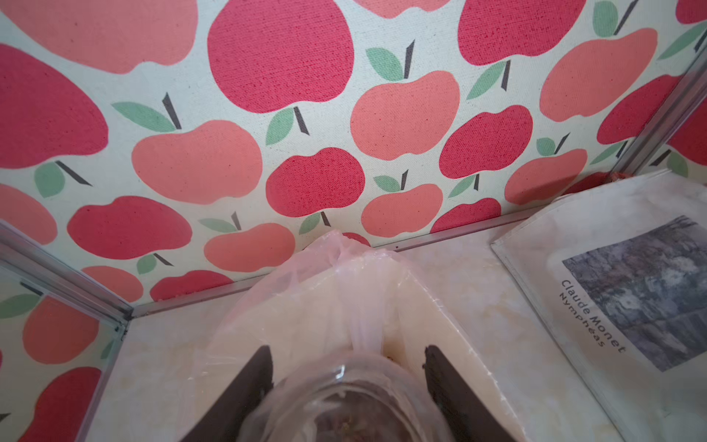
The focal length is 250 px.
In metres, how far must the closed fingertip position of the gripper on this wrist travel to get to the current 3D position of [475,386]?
0.146

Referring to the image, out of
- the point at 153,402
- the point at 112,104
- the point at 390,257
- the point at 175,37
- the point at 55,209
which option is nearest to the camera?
the point at 390,257

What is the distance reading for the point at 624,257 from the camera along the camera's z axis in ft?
1.266

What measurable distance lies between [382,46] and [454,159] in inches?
9.71

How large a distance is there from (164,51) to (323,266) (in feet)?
1.008

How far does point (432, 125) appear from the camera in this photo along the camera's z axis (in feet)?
1.426

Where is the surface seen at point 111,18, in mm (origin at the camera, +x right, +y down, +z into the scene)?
(-259, -202, 269)

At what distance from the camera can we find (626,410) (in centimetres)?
33.7

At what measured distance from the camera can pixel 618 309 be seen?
0.356m

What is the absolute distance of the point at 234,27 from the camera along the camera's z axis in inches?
11.69

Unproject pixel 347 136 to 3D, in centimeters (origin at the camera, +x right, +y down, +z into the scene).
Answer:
(-0.2, -12.6, 41.6)

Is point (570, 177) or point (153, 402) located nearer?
point (153, 402)

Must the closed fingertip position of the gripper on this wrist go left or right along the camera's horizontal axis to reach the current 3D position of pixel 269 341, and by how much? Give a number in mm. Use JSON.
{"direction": "left", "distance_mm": 73}

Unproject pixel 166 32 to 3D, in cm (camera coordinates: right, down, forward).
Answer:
(-21.2, -20.0, 28.6)

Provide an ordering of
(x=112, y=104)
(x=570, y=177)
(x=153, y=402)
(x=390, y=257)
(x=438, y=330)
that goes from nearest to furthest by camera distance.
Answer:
1. (x=438, y=330)
2. (x=390, y=257)
3. (x=112, y=104)
4. (x=153, y=402)
5. (x=570, y=177)

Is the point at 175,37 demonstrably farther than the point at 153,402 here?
No

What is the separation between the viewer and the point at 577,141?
1.698ft

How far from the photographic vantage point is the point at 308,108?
0.375 meters

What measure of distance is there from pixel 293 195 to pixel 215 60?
22.5cm

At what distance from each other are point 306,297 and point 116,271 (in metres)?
0.499

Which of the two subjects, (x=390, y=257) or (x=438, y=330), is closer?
(x=438, y=330)

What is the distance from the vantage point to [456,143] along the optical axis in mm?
467

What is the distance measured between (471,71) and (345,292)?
373 millimetres

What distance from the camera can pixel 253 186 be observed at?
440mm

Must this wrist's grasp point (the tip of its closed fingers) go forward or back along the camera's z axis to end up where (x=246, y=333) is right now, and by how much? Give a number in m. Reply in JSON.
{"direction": "forward", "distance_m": 0.124}

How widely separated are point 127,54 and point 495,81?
51.4 cm

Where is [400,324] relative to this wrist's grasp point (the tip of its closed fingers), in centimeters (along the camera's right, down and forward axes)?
(5.8, 6.3, 18.4)
